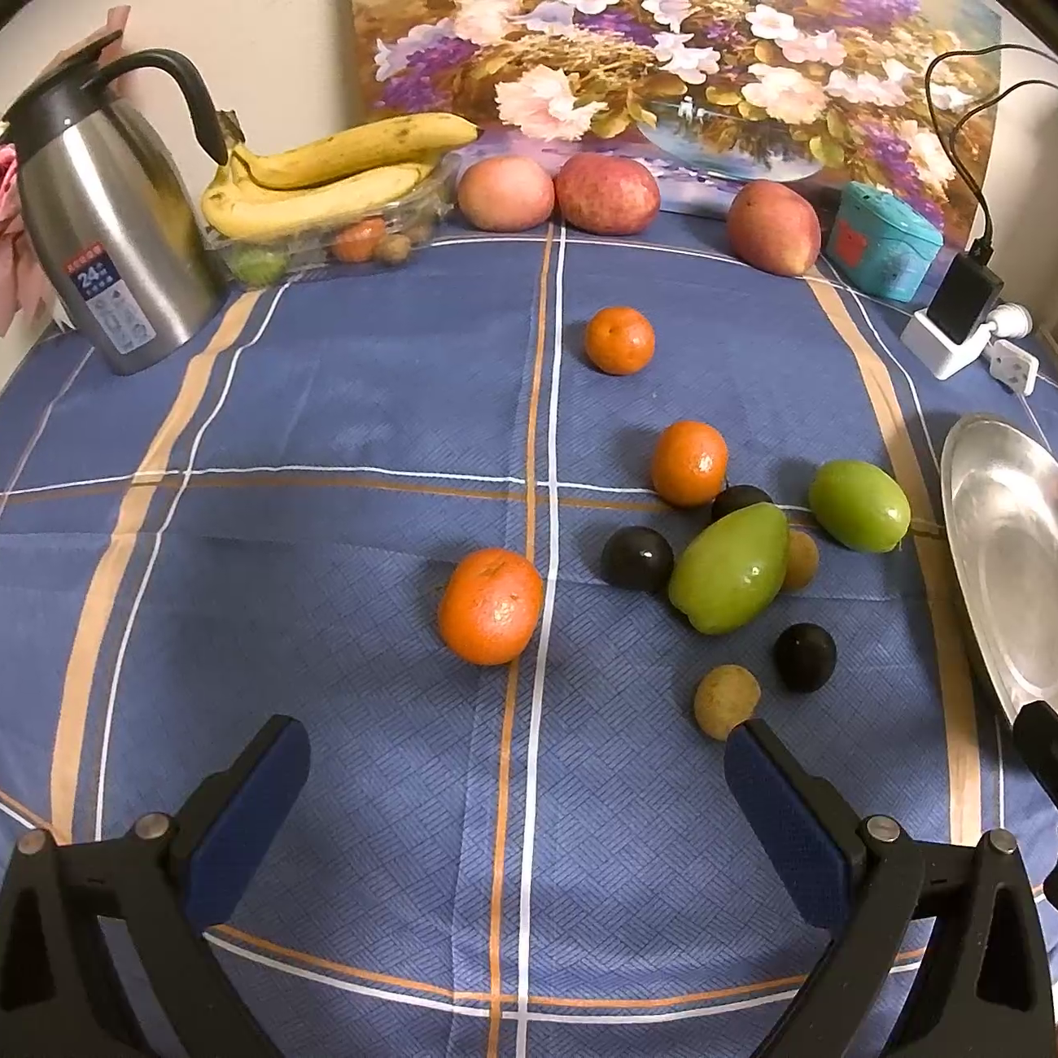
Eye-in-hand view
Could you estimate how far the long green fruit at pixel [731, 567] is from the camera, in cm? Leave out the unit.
15.9
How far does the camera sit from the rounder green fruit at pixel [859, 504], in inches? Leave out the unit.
6.9
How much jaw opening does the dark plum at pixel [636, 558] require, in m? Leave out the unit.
0.027
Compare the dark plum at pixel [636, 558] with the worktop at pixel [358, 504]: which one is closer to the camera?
dark plum
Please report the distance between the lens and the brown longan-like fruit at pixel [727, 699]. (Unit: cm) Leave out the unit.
15.6
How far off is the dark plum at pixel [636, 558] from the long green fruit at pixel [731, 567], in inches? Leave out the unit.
1.4
